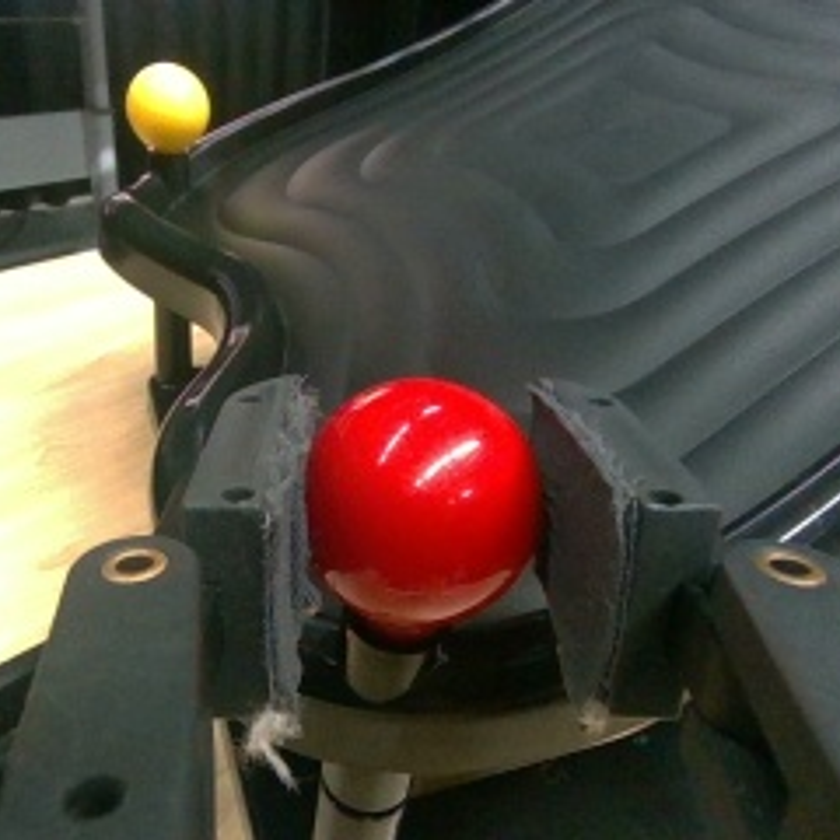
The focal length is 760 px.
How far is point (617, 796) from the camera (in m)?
0.21
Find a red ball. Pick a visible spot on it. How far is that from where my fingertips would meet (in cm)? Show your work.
Where the fingertips would meet: at (411, 471), depth ≈ 11.4 cm
Red ball: at (418, 502), depth ≈ 8.7 cm
Forward = object depth − fingertip depth = 8.7 − 11.4 = -2.7 cm
Right of the fingertips ≈ -0.1 cm
Down from the fingertips ≈ 0.2 cm
Total distance = √(forward² + right² + down²) = √((-2.7)² + (-0.1)² + 0.2²) = 2.7 cm
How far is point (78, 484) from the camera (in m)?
0.31
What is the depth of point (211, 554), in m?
0.07
